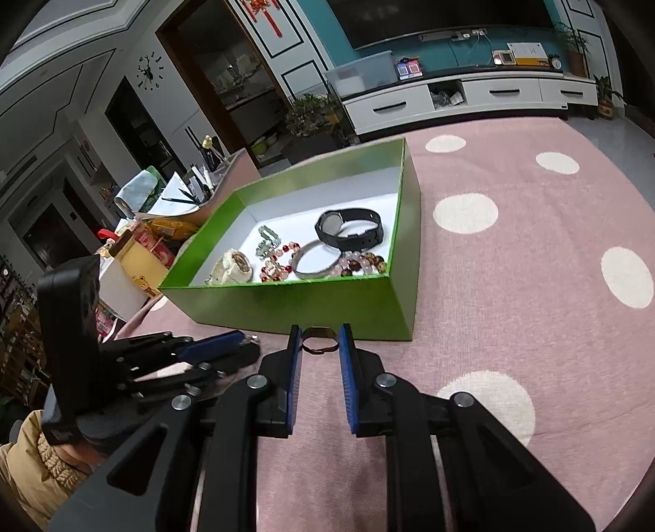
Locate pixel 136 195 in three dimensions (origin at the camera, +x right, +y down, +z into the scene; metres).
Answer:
(-0.524, -0.196, 0.539)

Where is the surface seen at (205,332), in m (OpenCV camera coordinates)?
(-0.150, 0.082, 0.282)

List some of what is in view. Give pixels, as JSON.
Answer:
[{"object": "dark ring", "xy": [320, 341]}]

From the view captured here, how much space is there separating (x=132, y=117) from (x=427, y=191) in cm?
460.1

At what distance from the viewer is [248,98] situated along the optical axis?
2.81 m

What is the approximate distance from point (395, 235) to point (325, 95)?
6.688ft

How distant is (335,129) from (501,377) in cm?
189.9

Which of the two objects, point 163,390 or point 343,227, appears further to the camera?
point 343,227

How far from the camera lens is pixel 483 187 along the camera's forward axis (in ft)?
0.82

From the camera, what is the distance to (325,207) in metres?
0.36

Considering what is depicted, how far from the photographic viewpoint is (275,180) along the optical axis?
1.142 feet

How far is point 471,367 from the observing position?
14.0 centimetres

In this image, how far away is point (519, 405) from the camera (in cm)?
10.5

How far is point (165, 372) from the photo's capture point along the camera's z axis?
0.23 metres

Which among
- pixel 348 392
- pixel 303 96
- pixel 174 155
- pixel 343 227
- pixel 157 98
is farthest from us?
pixel 174 155

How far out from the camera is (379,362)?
0.09m

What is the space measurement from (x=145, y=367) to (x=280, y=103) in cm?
419.0

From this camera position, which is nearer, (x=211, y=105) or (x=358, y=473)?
(x=358, y=473)
